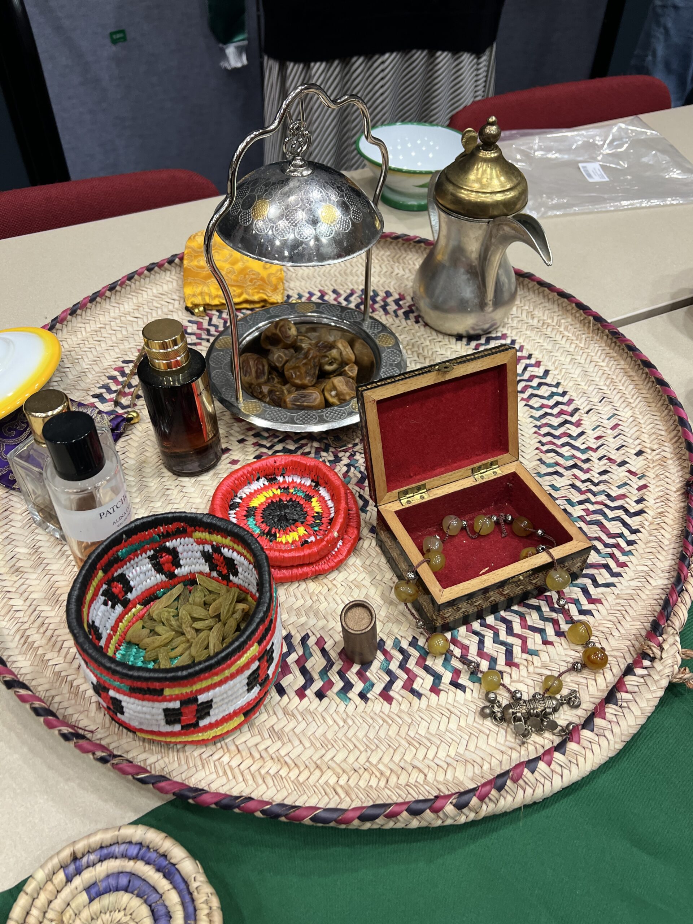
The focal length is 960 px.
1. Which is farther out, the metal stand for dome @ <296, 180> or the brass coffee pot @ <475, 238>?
The brass coffee pot.
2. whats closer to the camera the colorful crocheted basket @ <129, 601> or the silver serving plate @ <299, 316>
The colorful crocheted basket.
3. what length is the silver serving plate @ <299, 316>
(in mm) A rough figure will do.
183 mm.
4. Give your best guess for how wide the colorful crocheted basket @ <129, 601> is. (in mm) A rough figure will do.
144 mm.
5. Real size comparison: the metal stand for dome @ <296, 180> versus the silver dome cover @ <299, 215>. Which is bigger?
The metal stand for dome.
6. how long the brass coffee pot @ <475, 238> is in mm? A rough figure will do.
209 mm.
